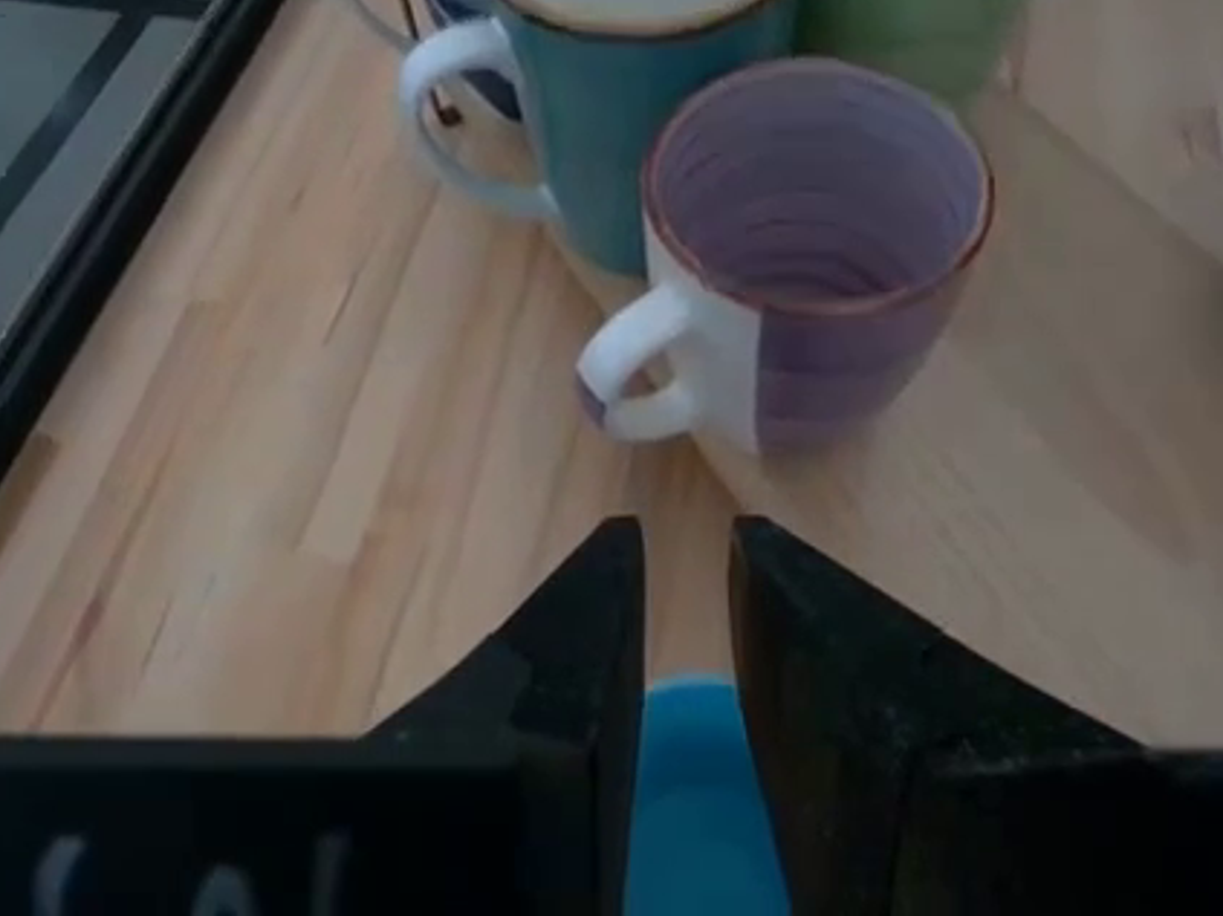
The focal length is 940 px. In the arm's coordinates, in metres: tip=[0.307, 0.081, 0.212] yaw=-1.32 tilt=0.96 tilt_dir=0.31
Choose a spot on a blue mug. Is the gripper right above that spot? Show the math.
Blue mug: at (695, 787)
Spot straight below the gripper: (707, 863)
Gap right in the image ≈ -0.003 m
Gap up in the image ≈ 0.021 m
Image right, in the arm's axes = (cos(yaw), sin(yaw)) = (cos(-1.32), sin(-1.32)) = (0.248, -0.969)
Image up, in the arm's axes = (-sin(yaw), cos(yaw)) = (0.969, 0.248)
Move = gap right × image right + gap up × image up = -0.003 × (0.248, -0.969) + 0.021 × (0.969, 0.248) = (0.020, 0.008) m
Target = tip + move = (0.307, 0.081) + (0.020, 0.008) = (0.327, 0.089) m
Distance to move = √(0.020² + 0.008²) = 0.022 m
Lined up (within 0.02 m)? 0.022 ≥ 0.02, so no
